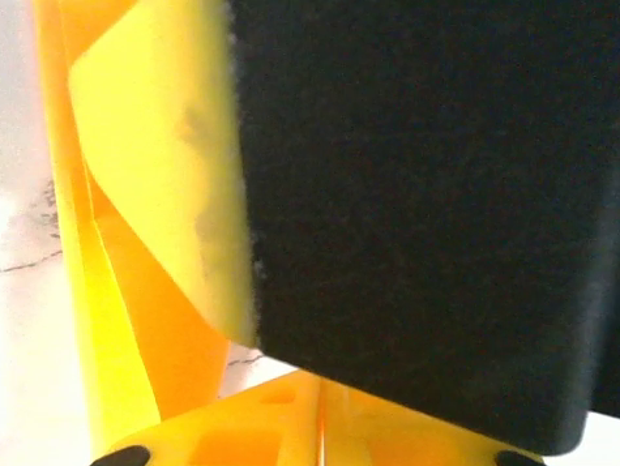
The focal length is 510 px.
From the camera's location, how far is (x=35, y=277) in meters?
0.08

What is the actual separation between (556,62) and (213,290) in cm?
3.4

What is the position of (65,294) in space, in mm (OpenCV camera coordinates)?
(-39, 10, 82)

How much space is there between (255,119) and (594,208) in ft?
0.08

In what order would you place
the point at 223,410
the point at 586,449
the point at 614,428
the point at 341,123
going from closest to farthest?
the point at 341,123, the point at 223,410, the point at 586,449, the point at 614,428

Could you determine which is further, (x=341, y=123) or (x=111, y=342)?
(x=111, y=342)

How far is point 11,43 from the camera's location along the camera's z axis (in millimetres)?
75

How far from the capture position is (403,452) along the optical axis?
2.66 inches

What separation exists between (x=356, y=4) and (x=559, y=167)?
1.8 cm

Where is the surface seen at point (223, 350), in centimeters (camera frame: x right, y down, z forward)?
(-1.7, 2.3, 9.9)

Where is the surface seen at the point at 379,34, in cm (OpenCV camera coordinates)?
(0.5, -1.3, 3.5)

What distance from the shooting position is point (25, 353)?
79 millimetres

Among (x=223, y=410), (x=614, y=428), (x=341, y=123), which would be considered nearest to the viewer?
(x=341, y=123)

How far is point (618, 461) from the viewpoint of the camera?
27.2cm

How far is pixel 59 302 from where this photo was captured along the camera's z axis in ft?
0.27

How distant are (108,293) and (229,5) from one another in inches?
2.39

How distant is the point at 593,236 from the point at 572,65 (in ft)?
0.04

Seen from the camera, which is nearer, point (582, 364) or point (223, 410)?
point (582, 364)

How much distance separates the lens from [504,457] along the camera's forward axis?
6.1cm

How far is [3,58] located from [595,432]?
0.28m

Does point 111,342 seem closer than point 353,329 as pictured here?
No

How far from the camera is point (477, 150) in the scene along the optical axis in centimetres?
3.6

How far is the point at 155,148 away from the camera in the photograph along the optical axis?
4.7 cm
